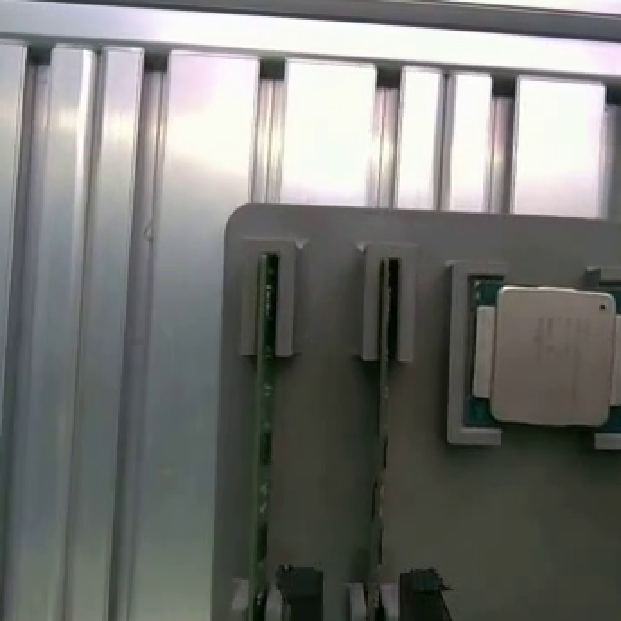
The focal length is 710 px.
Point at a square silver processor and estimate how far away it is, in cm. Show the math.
Pixel: (553, 345)
Opposite edges: (546, 424), (554, 289)
Apparent size = sqrt((554 - 546)^2 + (424 - 289)^2) = 135 px
True size: about 4.2 cm
Depth = focal length * true size / apparent size = 710 * 4.2 / 135 = 22.1 cm
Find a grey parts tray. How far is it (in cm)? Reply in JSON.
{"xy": [553, 528], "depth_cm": 23.4}
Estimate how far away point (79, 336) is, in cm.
23.8
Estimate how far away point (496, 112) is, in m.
0.246
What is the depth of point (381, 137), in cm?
24.4
